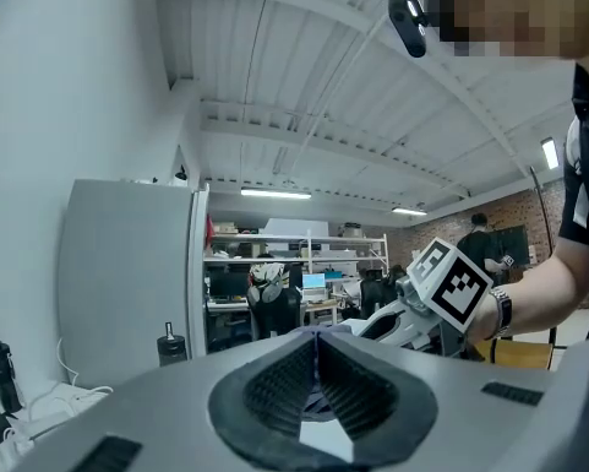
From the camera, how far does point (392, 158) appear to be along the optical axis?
2655 mm

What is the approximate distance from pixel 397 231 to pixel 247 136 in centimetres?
501.4

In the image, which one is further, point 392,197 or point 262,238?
point 392,197

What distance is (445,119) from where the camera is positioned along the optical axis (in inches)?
65.27

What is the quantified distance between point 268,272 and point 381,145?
2363 mm

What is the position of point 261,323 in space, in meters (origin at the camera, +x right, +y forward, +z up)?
(-0.315, 1.605, -0.799)

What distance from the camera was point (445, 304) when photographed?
135 mm

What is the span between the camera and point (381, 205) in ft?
14.169

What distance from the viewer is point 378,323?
0.222 metres

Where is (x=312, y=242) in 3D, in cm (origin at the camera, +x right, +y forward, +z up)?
(37.8, 380.4, -12.5)

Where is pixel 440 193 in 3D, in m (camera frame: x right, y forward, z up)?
(3.469, 3.631, 1.078)

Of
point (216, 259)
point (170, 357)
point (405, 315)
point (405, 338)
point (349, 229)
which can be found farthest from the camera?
point (349, 229)

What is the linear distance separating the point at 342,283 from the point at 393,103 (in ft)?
10.261

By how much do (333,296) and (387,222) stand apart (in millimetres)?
2742

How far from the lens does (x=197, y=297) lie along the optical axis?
603mm

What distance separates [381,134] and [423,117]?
22.85 inches

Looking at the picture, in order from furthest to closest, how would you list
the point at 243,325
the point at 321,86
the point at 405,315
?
the point at 243,325
the point at 321,86
the point at 405,315

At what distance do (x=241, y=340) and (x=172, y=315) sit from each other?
173.2 cm

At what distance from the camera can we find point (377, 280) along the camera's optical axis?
2.487m

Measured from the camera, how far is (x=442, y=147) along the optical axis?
7.123ft

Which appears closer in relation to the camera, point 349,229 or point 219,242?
point 219,242

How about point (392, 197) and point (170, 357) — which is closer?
point (170, 357)

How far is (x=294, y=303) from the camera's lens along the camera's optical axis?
1512 mm
